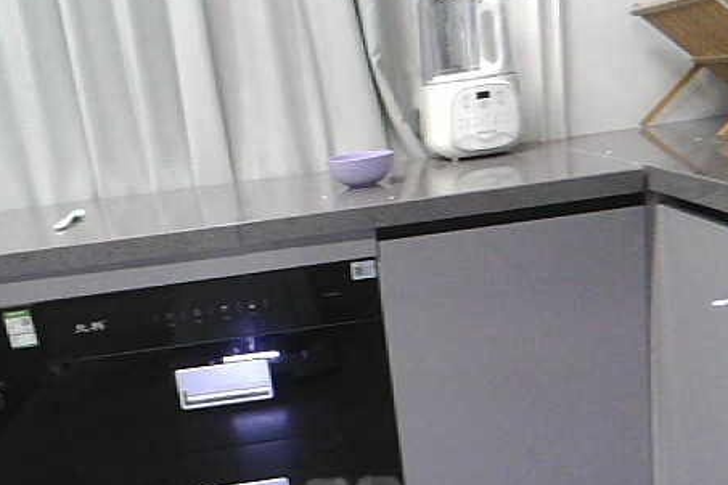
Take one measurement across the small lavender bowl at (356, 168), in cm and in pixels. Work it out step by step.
Actual size ≈ 11.4 cm
Opposite edges: (332, 171), (391, 166)
Size in pixels = sqrt((391 - 332)^2 + (171 - 166)^2) = 59 px
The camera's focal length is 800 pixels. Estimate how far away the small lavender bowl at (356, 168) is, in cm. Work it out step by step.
Distance = focal length * actual size / size in pixels = 800 * 11.4 / 59 = 154.6 cm
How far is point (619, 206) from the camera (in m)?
1.365
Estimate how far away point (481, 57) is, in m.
1.745
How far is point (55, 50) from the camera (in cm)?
184.1
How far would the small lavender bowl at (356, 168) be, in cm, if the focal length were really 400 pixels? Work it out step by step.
Distance = focal length * actual size / size in pixels = 400 * 11.4 / 59 = 77.3 cm
